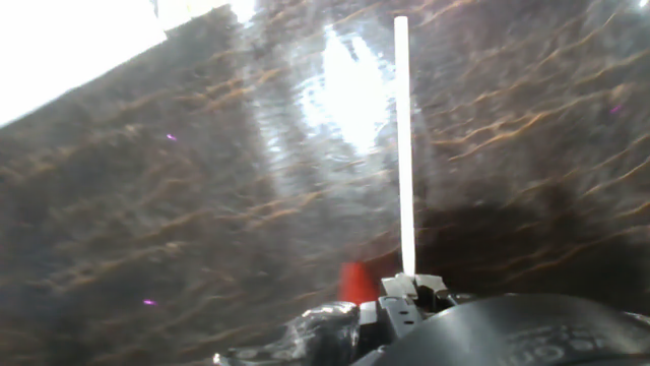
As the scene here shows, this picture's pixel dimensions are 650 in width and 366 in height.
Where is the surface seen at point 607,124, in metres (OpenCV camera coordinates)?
(0.289, -0.064, 0.484)

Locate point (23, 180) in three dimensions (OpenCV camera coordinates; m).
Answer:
(-0.374, -0.007, 0.560)

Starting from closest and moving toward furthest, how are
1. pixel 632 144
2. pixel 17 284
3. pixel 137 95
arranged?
1. pixel 632 144
2. pixel 137 95
3. pixel 17 284

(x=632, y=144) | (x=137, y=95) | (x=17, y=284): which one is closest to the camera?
(x=632, y=144)

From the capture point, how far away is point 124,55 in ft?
1.75

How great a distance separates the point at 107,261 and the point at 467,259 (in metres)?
0.42

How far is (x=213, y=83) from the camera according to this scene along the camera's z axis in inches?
20.70

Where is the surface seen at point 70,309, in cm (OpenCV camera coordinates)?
(-32.0, 15.1, 56.6)

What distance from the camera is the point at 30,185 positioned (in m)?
0.56

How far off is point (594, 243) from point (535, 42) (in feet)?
0.73

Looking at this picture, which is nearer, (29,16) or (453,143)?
(453,143)

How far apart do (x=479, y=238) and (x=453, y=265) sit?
0.04 m

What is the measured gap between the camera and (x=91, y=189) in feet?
1.81

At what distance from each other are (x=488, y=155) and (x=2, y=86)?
0.57 metres

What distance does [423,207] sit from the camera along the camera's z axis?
0.51 meters

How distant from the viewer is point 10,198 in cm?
56.4

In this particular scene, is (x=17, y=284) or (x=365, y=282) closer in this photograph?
(x=365, y=282)

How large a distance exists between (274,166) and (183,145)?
0.11m

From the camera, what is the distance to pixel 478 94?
19.48 inches

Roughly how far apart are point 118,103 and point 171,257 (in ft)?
0.63

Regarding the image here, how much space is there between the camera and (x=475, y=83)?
1.622ft

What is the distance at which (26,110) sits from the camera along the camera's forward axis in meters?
0.55

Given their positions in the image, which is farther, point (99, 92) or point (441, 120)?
point (99, 92)
